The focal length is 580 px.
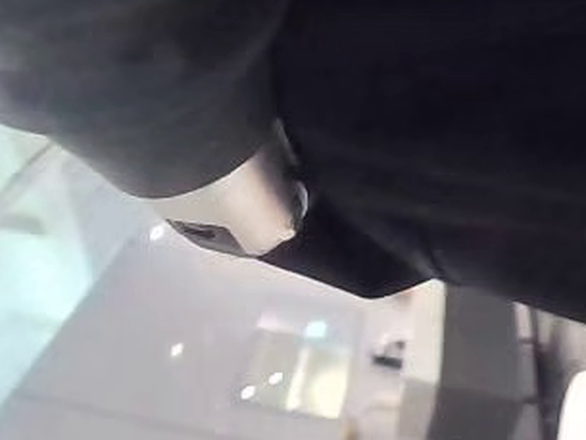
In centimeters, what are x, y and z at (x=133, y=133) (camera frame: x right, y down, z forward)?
(-1.8, -1.0, 6.8)

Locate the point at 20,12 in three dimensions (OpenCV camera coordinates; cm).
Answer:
(-2.4, -1.9, 5.2)

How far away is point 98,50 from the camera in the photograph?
5.6 cm

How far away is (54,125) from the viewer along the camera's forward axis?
0.07 m

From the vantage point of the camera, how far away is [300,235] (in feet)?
0.31

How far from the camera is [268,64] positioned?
0.225 ft

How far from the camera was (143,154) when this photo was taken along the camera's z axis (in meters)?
0.07

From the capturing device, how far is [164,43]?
2.26 inches

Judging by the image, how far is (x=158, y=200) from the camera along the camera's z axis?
3.21 inches

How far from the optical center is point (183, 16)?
0.184 feet

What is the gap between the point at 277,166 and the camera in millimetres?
80

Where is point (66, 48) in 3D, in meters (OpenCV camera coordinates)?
(-0.022, -0.017, 0.056)
